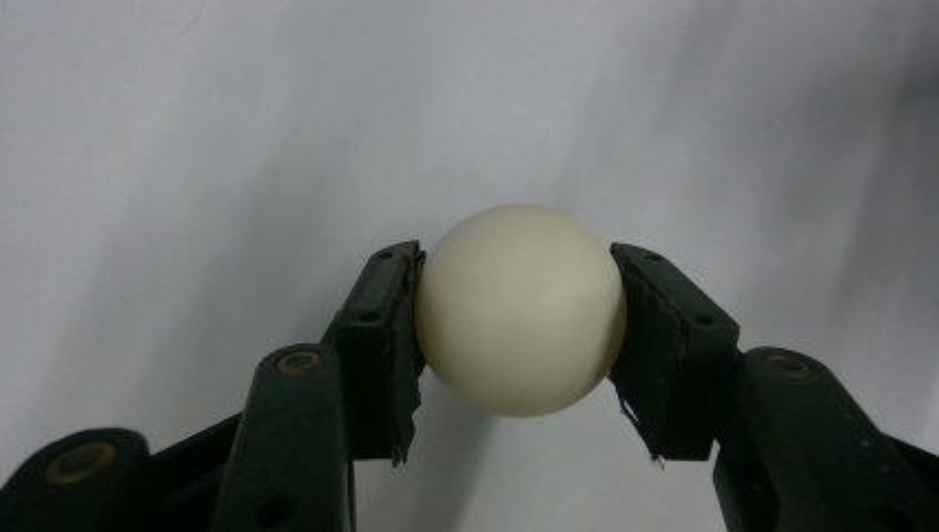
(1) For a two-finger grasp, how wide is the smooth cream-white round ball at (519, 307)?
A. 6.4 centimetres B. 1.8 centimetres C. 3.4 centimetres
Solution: C. 3.4 centimetres
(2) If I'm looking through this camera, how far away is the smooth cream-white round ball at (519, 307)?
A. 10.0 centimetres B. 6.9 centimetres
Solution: B. 6.9 centimetres
